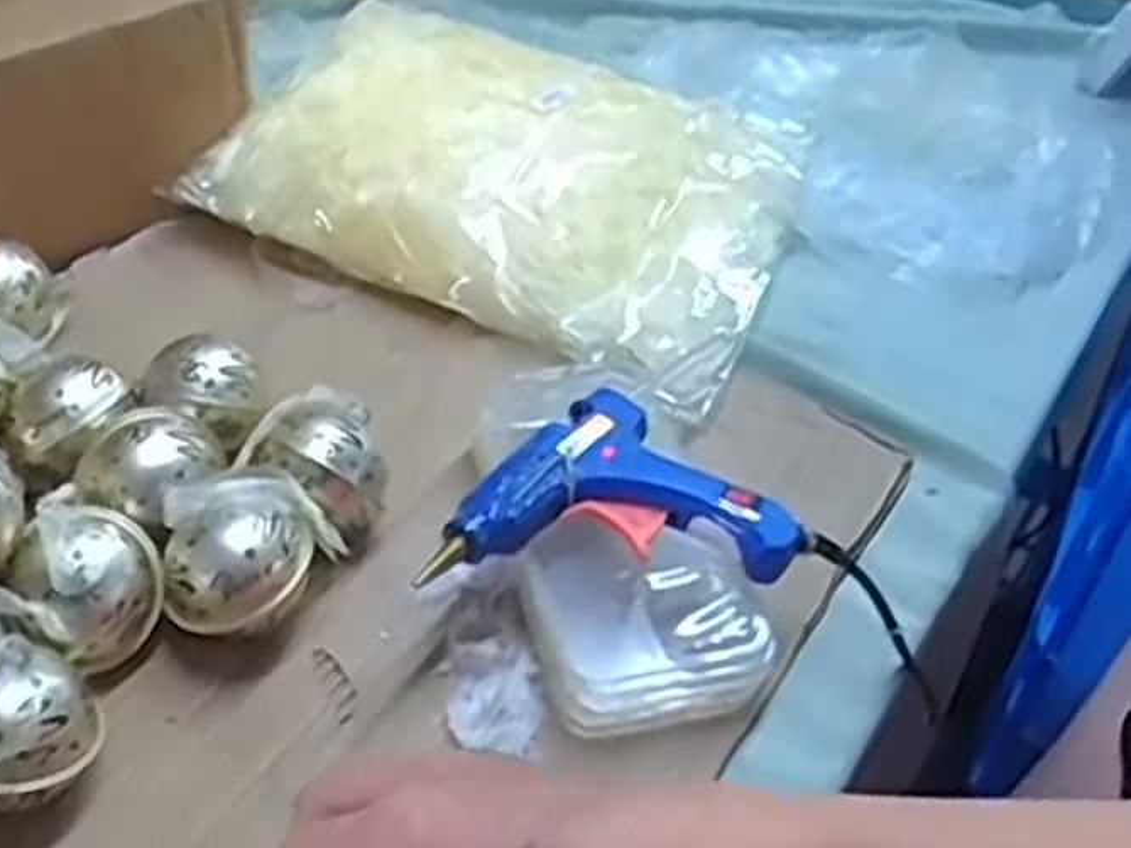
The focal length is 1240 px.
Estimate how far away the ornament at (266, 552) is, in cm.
47.8
